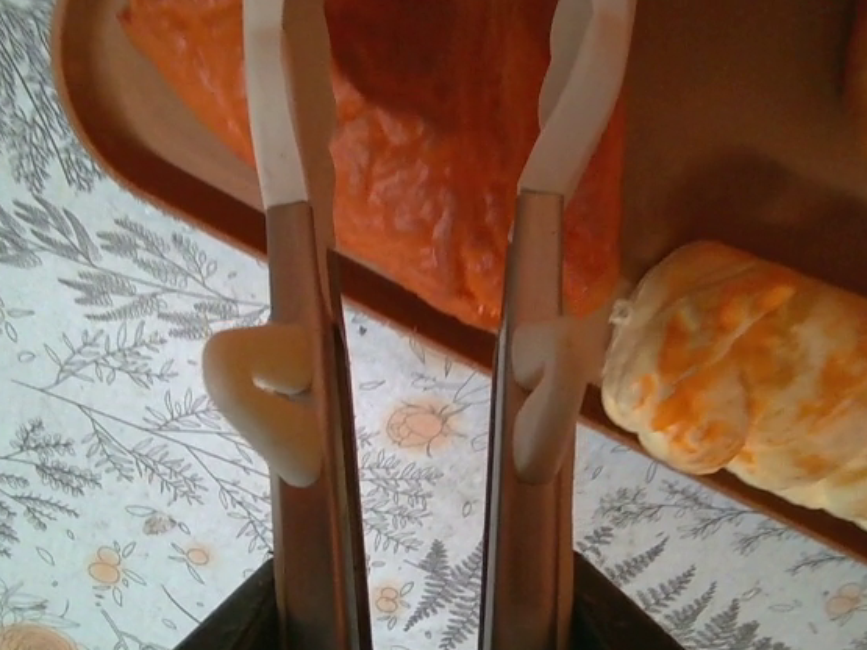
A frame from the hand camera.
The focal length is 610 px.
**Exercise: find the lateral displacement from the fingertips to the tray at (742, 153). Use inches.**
Right 3.5in

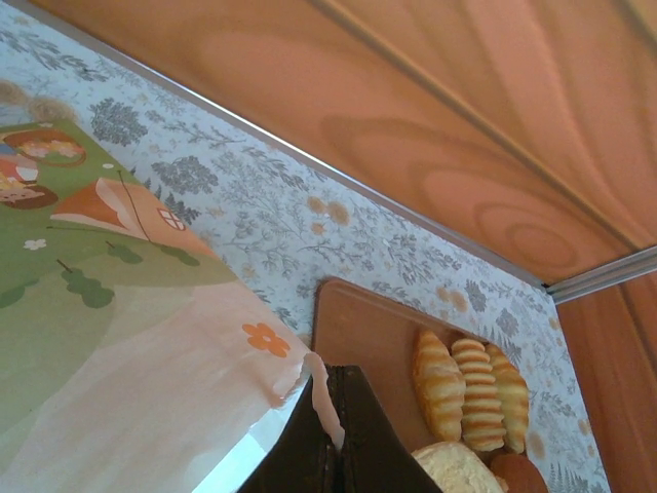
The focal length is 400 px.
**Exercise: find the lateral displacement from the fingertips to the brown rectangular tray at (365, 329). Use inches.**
Right 1.7in

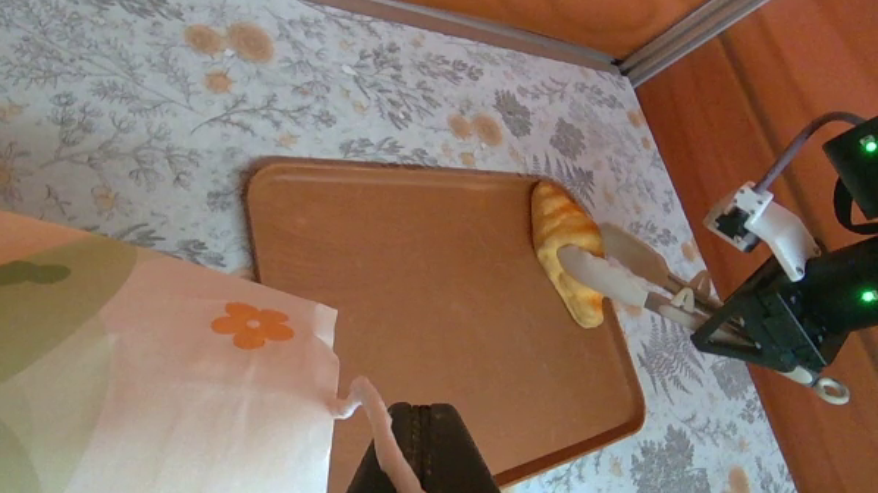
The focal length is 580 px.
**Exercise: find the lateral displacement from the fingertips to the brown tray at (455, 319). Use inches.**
Right 1.4in

